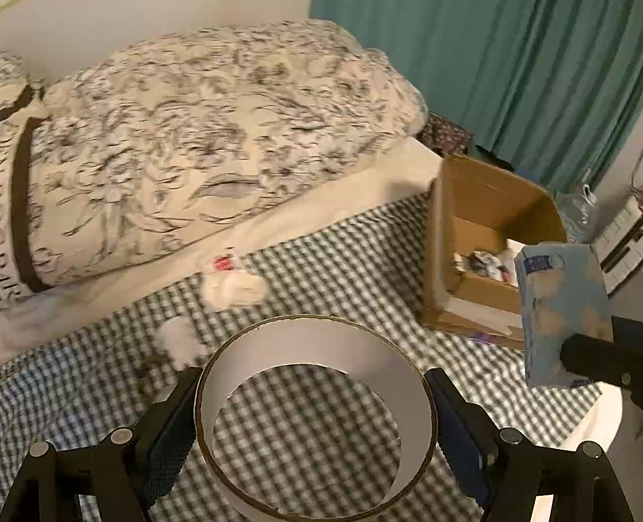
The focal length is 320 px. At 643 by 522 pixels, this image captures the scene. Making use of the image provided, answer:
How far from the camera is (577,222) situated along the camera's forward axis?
1.211m

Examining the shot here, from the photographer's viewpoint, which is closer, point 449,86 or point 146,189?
point 146,189

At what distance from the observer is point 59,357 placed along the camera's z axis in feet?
1.029

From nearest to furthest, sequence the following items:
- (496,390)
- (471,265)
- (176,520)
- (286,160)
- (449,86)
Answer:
(176,520) < (496,390) < (471,265) < (286,160) < (449,86)

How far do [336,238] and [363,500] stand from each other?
379mm

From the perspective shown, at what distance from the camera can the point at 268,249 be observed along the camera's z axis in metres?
0.480

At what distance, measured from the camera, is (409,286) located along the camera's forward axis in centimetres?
46.0

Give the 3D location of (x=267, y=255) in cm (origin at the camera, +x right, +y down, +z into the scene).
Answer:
(-8.0, -0.9, 47.2)

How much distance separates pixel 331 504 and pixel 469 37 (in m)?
1.846

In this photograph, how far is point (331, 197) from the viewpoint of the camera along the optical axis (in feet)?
1.869

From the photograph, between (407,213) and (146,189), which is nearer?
(146,189)

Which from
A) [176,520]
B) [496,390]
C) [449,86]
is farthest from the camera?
[449,86]

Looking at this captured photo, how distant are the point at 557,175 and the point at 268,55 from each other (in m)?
1.694

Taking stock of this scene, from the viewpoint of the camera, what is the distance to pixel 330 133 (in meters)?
0.539

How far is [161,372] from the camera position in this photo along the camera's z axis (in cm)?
34.0

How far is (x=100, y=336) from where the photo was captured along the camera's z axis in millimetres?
348

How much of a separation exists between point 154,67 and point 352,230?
18.60 inches

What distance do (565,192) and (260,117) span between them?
1.770 metres

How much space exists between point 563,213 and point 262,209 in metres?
1.566

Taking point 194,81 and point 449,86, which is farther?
point 449,86

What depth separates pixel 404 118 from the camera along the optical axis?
0.644 metres

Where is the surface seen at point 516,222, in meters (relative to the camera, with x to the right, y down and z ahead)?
(0.372, -0.080, 0.523)

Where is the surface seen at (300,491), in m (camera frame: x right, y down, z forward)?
(-0.022, 0.247, 0.274)
